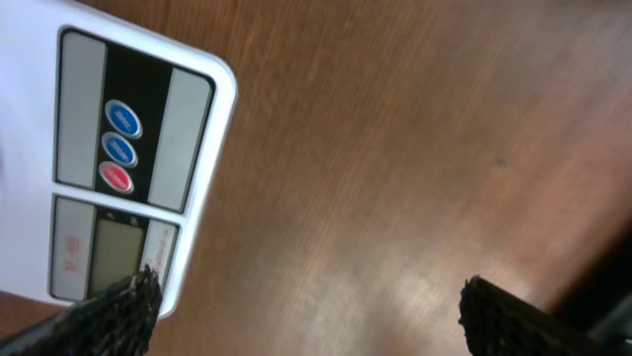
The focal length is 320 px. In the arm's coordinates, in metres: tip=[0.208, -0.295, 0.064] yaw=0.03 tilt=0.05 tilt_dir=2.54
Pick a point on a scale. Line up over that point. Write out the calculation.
Scale: pixel (117, 97)
Spot straight below the gripper: (321, 184)
Offset right in the picture: about -0.082 m
Offset up in the picture: about 0.046 m
Picture right, in the arm's axes = (cos(yaw), sin(yaw)) = (cos(0.03), sin(0.03)) = (1.000, 0.030)
Picture up, in the arm's axes = (-sin(yaw), cos(yaw)) = (-0.030, 1.000)
Move = offset right * picture right + offset up * picture up = -0.082 * (1.000, 0.030) + 0.046 * (-0.030, 1.000) = (-0.083, 0.044) m
Target = tip + move = (0.208, -0.295) + (-0.083, 0.044) = (0.125, -0.251) m
Length of the move = sqrt((-0.083)^2 + 0.044^2) = 0.094 m
Lined up already (within 0.02 m)? 0.094 >= 0.02, so no
